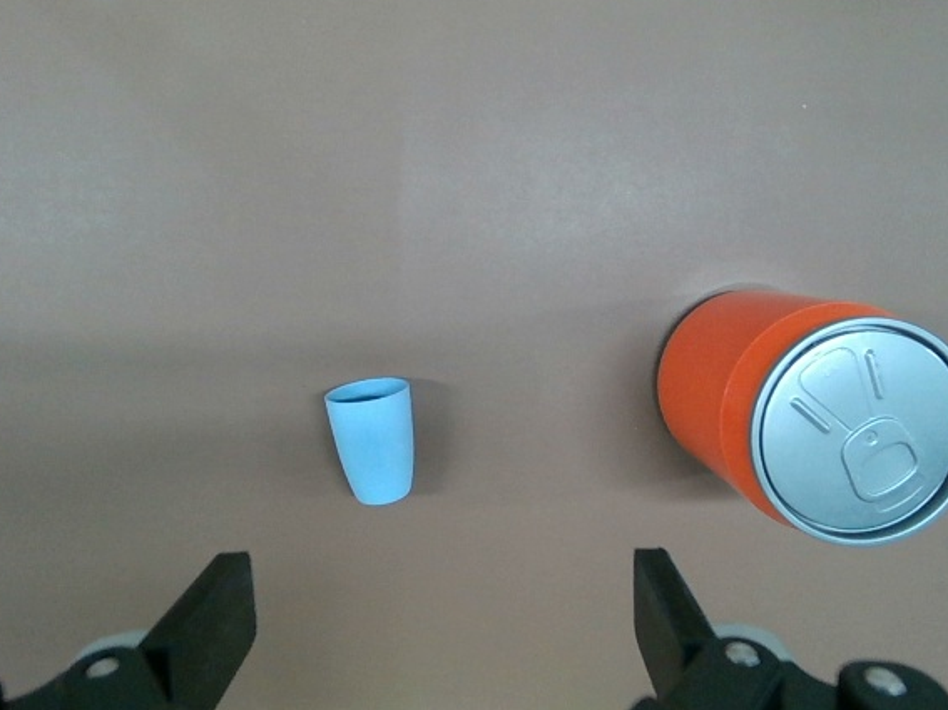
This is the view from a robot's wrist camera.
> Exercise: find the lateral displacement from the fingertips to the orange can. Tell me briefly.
0.258 meters right or so.
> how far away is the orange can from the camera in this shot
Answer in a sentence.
I'd estimate 0.463 meters.
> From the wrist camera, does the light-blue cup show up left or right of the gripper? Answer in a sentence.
That's left.
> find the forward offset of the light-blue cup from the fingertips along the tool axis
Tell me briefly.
The light-blue cup: 0.418 meters.
